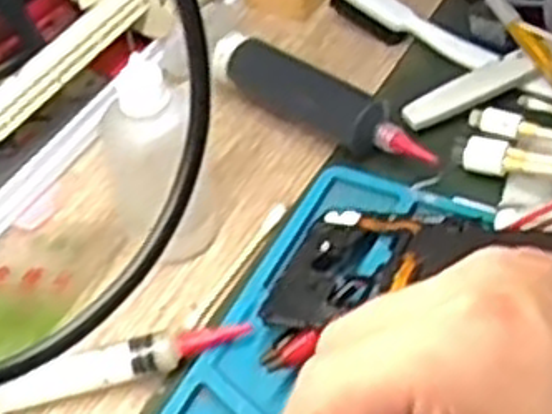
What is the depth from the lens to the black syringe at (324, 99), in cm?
43.1
